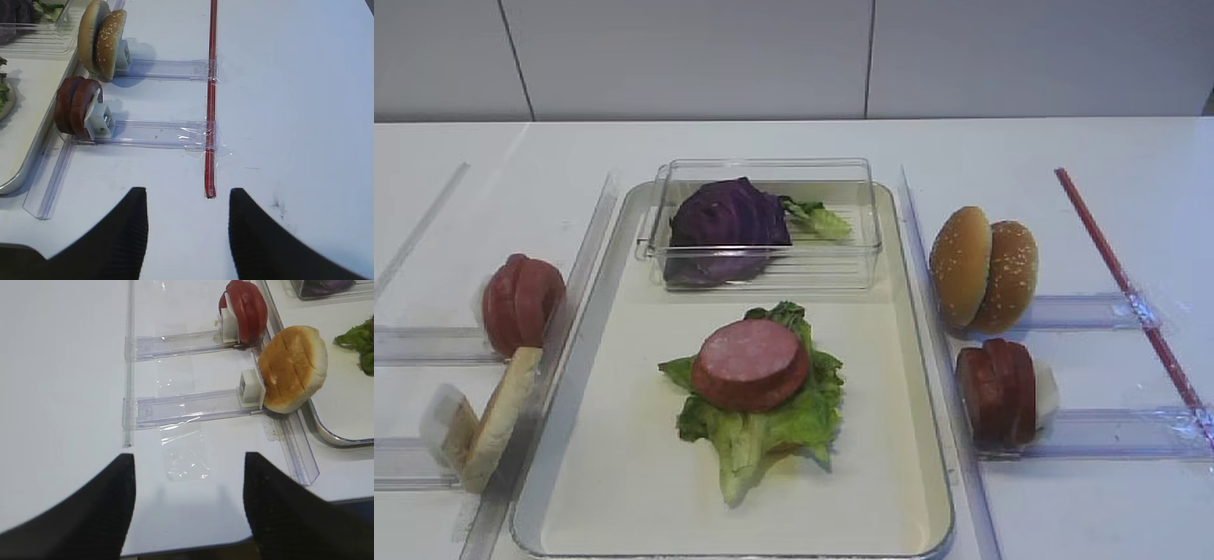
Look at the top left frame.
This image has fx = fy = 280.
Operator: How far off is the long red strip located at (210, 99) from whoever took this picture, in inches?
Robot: Around 14.9 in.
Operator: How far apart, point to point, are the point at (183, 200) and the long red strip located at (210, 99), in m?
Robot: Approximately 0.144 m.
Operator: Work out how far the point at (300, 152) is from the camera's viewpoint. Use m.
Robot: Roughly 0.329 m.
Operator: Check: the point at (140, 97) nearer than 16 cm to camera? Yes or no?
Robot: No.
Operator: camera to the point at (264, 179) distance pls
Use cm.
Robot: It's roughly 31.0 cm from the lens.
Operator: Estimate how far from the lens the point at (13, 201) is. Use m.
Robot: Estimated at 0.299 m.
